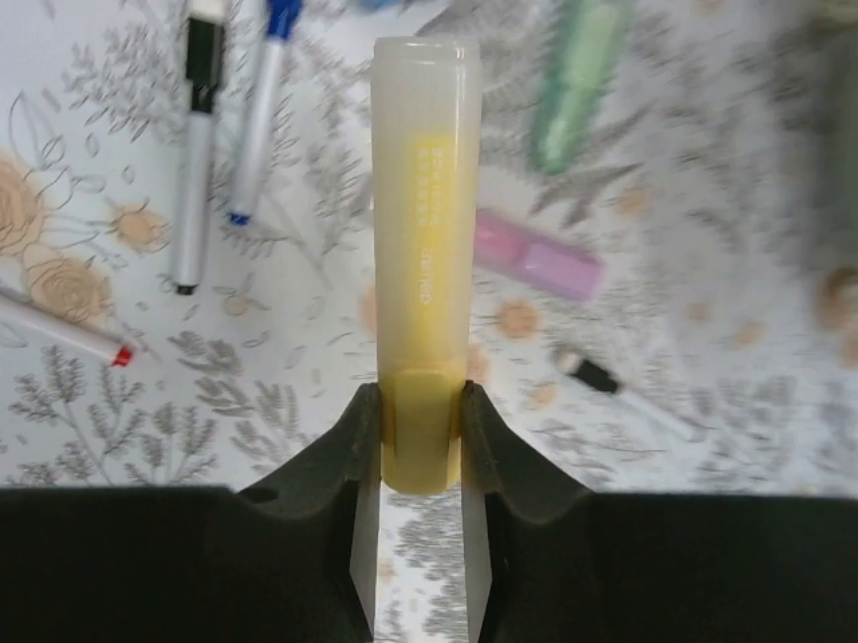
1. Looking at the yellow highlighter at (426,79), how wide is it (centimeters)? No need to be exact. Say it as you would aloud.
Two centimetres
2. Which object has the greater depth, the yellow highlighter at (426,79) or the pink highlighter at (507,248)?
The pink highlighter
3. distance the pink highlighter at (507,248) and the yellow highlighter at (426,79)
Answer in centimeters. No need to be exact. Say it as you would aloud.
Fourteen centimetres
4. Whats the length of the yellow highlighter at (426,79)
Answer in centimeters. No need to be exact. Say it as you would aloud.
Eleven centimetres
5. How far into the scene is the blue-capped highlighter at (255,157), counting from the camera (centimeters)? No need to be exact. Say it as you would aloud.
Twenty-one centimetres
